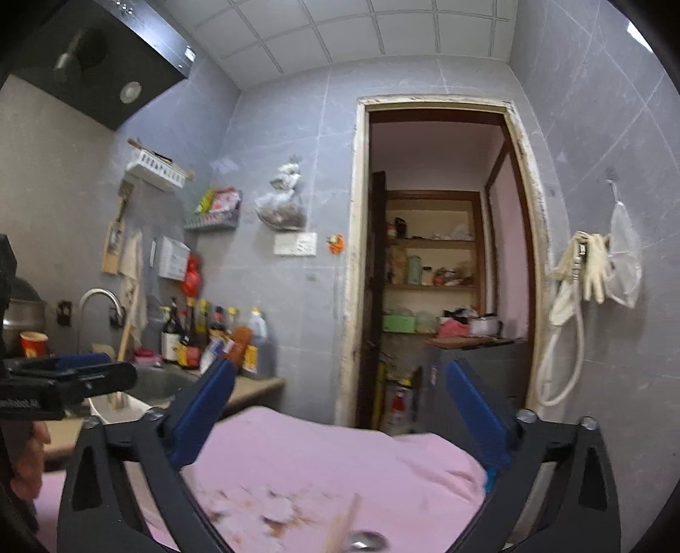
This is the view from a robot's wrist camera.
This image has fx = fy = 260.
How much distance separates the camera from the cloth at pixel (340, 460)? I need it in millimeters.

about 376 mm

Who's farther from the camera here, the spot at (509, 371) or the spot at (429, 227)?

the spot at (429, 227)

In the actual world, the spot at (373, 341) is how far from the cloth at pixel (340, 460)? I need it in millimeters.

about 1267 mm

Which lies at a shorter distance from the camera: the spot at (233, 241) or the spot at (373, 341)?

the spot at (233, 241)

The spot at (349, 119) to the spot at (509, 371), how far? I need it in millimeters.

about 1400 mm

the depth at the spot at (217, 98)? I need it in millimeters.

about 1086 mm

how much further is the spot at (349, 119) than the spot at (137, 198) from the cam
I need it in millimeters.

about 241 mm

